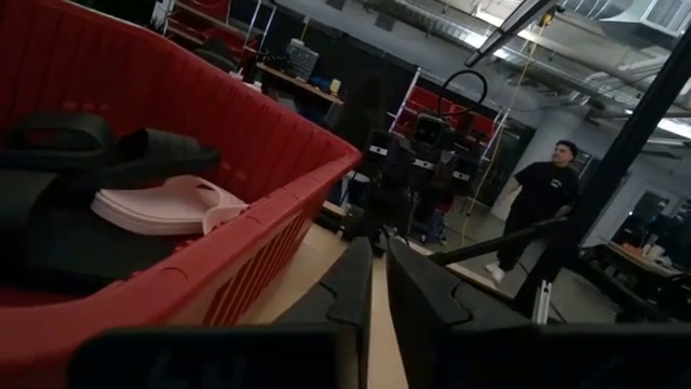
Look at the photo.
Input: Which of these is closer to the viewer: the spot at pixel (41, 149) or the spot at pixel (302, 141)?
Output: The closer one is the spot at pixel (41, 149).
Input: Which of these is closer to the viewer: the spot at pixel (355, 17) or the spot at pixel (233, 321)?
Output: The closer one is the spot at pixel (233, 321).
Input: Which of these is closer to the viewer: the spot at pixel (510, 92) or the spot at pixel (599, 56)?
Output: The closer one is the spot at pixel (599, 56).
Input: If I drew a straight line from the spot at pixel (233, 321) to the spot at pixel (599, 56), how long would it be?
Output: Straight line: 4.56m.
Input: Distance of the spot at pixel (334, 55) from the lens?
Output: It's roughly 4.11m from the lens.
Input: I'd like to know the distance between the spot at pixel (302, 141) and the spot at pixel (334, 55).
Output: Looks like 3.85m.
